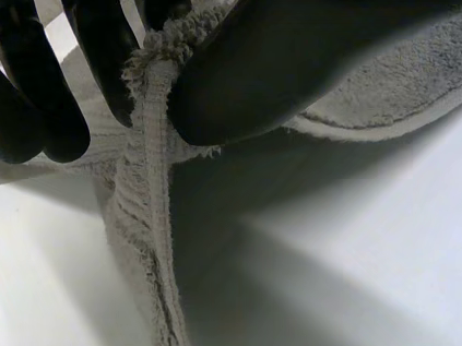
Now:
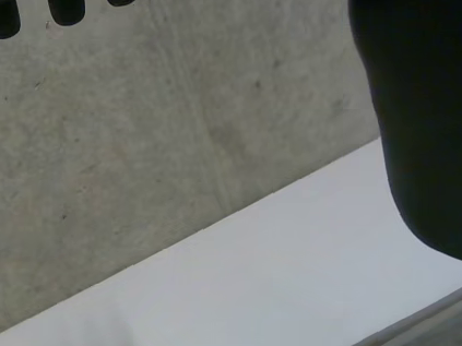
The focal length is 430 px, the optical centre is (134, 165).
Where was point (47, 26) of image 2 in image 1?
out of view
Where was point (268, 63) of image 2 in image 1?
out of view
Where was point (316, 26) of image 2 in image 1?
out of view
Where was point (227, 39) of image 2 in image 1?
out of view
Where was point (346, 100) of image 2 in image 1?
out of view
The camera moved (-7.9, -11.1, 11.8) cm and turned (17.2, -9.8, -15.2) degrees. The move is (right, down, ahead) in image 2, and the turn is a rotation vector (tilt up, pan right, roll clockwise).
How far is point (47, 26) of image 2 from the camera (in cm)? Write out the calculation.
Match in image 1: out of view, so can't triangulate
Depth by eye ≈ 49.6 cm
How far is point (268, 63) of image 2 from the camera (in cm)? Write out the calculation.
Match in image 1: out of view, so can't triangulate
Depth by eye ≈ 58.4 cm
